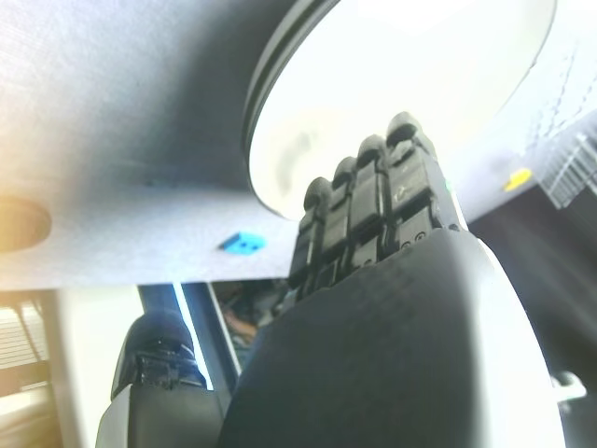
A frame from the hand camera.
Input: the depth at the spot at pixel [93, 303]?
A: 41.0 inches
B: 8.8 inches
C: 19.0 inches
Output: C
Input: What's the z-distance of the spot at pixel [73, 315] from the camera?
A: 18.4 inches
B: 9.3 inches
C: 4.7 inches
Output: A
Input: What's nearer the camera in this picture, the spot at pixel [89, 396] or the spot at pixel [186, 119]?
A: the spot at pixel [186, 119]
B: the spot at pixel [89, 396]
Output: A
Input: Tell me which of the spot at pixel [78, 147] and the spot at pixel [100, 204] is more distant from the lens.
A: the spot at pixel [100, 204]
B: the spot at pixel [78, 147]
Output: A
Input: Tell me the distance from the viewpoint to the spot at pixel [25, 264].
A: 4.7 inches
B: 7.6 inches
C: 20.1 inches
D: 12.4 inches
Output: B
